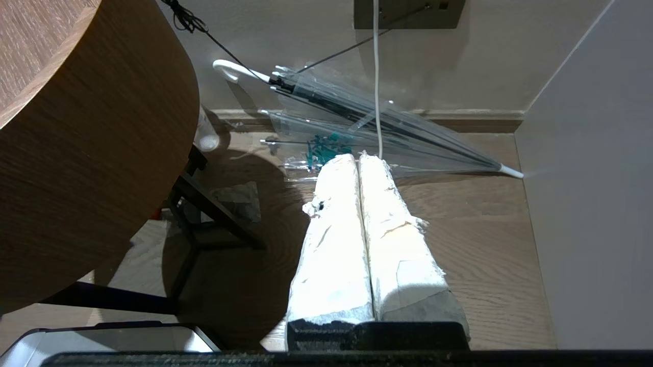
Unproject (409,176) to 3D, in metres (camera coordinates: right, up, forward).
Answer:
(0.196, 0.024, 0.786)

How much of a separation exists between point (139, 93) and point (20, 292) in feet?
0.63

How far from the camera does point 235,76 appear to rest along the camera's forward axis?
699mm

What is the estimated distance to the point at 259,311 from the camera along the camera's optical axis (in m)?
0.72

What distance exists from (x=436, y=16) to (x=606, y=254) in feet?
1.52

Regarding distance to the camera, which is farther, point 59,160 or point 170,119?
point 170,119

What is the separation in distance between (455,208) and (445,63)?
32.2 cm

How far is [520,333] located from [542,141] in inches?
15.68

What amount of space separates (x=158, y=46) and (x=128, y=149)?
101mm

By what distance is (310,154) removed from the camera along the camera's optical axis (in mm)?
734

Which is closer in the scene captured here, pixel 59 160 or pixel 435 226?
pixel 59 160

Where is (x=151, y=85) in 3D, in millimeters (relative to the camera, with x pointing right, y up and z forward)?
(-152, 87, 281)

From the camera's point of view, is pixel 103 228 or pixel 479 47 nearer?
pixel 103 228

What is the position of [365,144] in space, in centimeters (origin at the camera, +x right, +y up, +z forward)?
(8.2, 9.0, 71.3)

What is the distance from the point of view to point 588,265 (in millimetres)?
548

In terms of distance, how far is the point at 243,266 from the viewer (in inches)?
30.02

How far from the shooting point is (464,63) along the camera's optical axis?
635mm

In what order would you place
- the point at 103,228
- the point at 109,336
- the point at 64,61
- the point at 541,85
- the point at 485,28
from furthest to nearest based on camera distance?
the point at 541,85 → the point at 485,28 → the point at 109,336 → the point at 103,228 → the point at 64,61

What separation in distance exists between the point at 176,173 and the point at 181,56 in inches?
5.04

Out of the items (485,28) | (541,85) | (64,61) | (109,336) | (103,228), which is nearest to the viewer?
(64,61)

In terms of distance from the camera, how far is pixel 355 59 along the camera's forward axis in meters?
0.64

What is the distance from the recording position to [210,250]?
77.9 cm

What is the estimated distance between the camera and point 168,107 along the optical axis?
30.7cm
